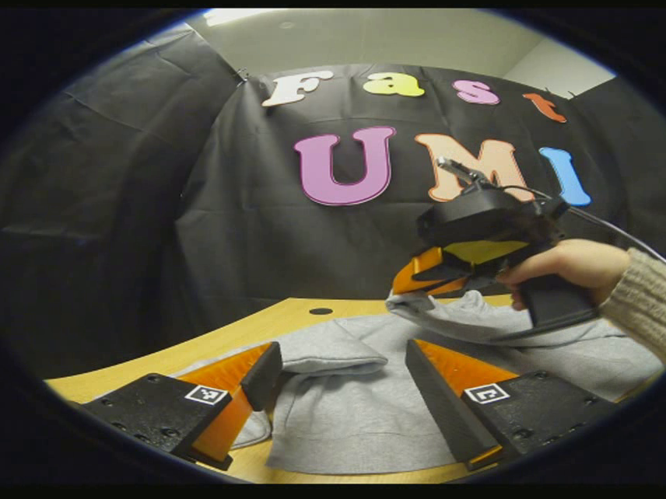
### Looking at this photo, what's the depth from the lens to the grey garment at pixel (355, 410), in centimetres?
15.4 centimetres

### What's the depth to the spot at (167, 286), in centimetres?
62.6 centimetres

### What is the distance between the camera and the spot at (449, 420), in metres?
0.065 metres

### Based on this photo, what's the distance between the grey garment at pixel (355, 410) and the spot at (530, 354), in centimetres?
20.8 centimetres

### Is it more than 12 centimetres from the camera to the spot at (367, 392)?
yes

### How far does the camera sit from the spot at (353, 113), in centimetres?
64.1 centimetres

